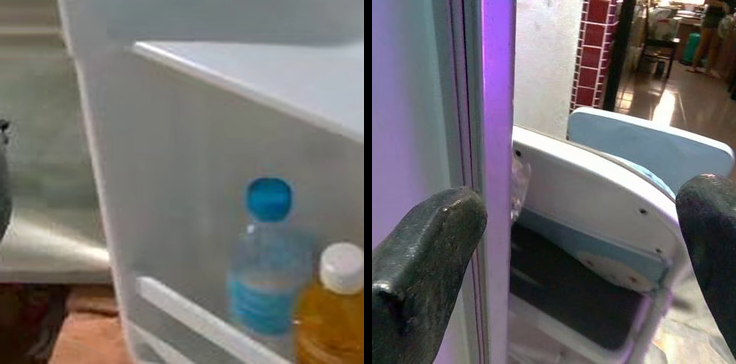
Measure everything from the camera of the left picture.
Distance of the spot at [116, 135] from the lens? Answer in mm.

522 millimeters

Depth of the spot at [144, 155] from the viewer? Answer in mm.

536 millimeters

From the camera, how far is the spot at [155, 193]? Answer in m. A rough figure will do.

0.56 meters

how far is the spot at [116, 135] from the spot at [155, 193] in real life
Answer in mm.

62 millimeters

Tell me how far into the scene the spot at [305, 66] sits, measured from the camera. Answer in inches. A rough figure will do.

17 inches

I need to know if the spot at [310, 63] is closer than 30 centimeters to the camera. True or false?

False

